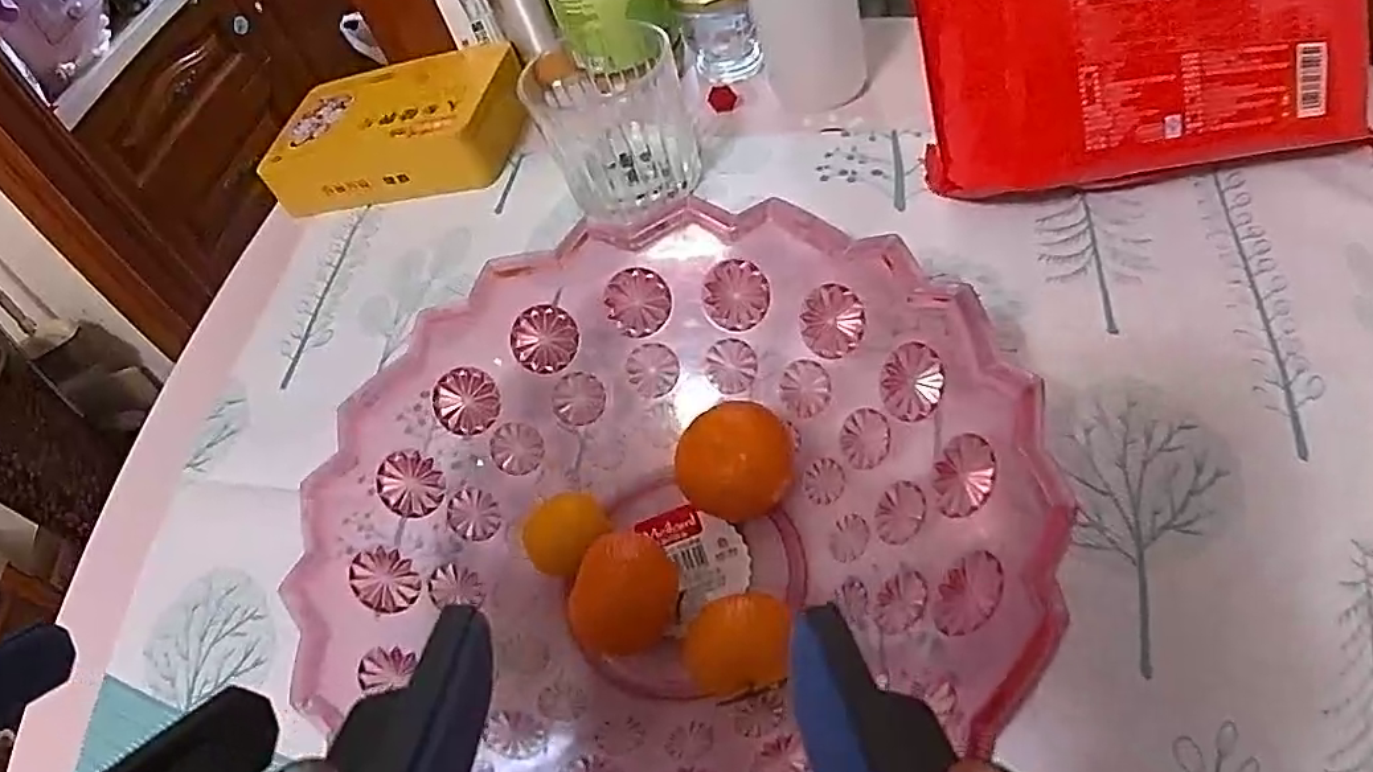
**gripper aperture needed for the small orange at (736, 450) in millimeters? No need to be exact.**
Probably around 44mm.

**What's the depth to the small orange at (736, 450) in millimeters? No need to be exact.**
Around 299mm.

